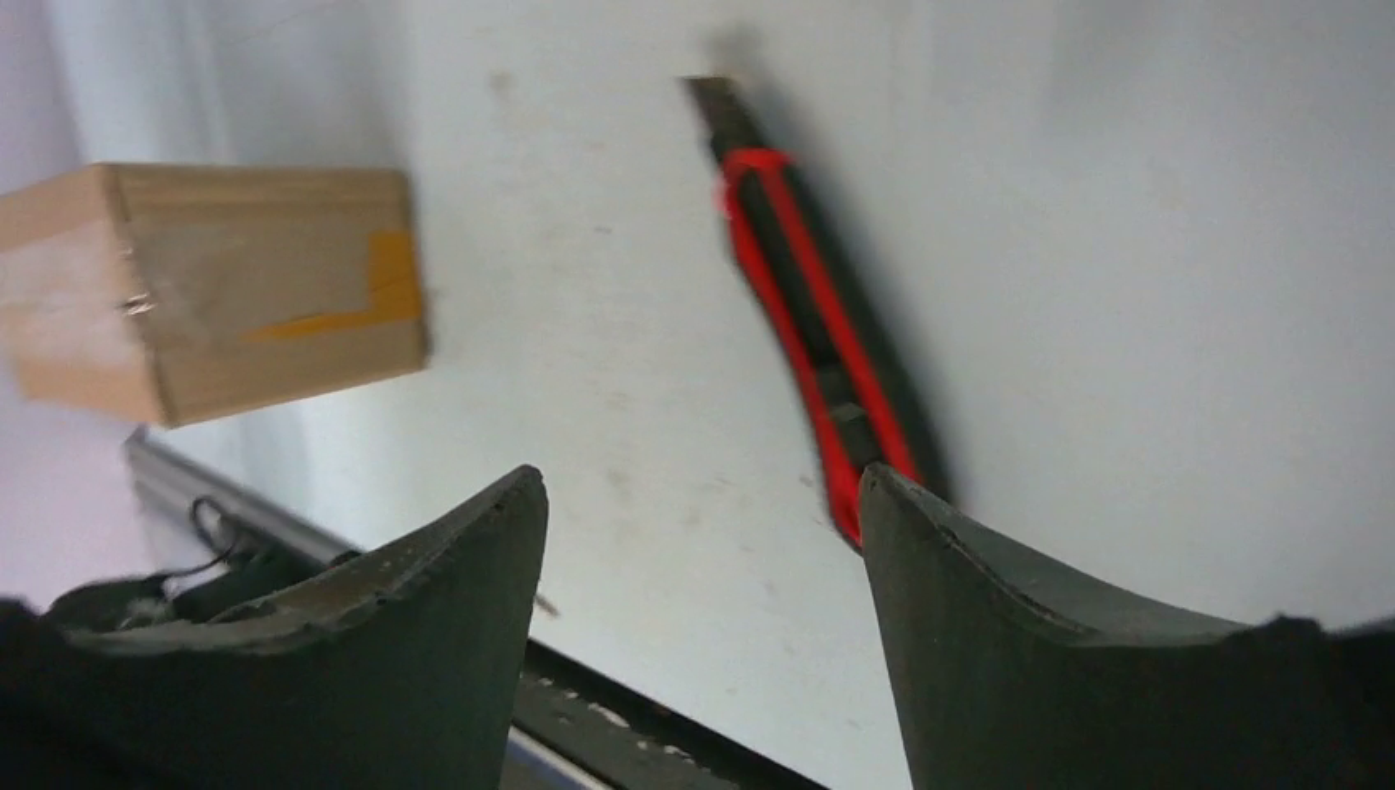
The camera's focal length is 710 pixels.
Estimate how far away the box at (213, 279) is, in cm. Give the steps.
Physical size ≈ 10.0 cm
Opposite edges: (213, 167), (213, 417)
Size in pixels = 417 − 167 = 250 px
Distance = focal length × physical size / size in pixels = 710 × 10.0 / 250 = 28.4 cm
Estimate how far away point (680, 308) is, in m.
0.27
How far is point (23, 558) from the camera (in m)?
0.63
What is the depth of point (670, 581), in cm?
30.4
